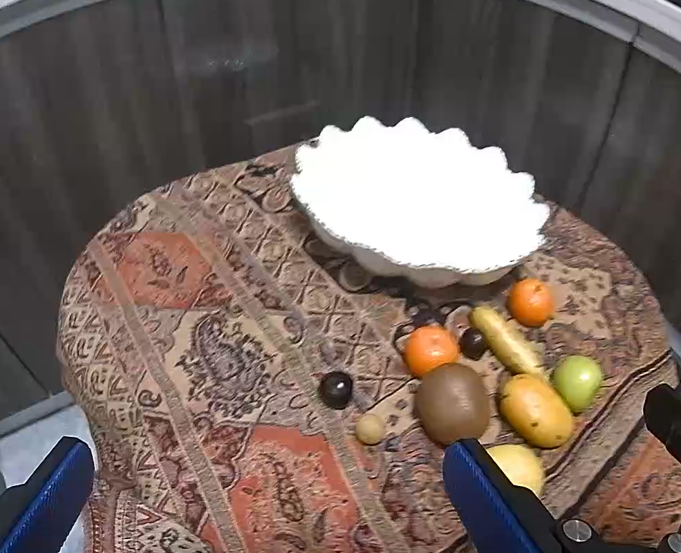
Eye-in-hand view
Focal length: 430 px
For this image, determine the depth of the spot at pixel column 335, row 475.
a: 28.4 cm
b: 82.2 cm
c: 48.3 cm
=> a: 28.4 cm
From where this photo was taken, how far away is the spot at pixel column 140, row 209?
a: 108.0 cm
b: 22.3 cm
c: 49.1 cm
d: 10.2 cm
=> c: 49.1 cm
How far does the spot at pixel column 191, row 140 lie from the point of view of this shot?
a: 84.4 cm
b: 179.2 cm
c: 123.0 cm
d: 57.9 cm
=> d: 57.9 cm
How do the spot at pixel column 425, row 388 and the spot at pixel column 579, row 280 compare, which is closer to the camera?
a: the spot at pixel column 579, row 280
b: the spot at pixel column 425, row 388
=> b: the spot at pixel column 425, row 388
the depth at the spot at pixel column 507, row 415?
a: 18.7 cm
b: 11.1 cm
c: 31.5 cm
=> c: 31.5 cm
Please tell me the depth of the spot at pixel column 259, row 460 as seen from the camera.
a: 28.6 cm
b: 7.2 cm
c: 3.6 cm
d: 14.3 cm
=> a: 28.6 cm
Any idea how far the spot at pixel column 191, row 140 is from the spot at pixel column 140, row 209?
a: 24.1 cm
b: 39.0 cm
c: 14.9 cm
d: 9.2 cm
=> c: 14.9 cm
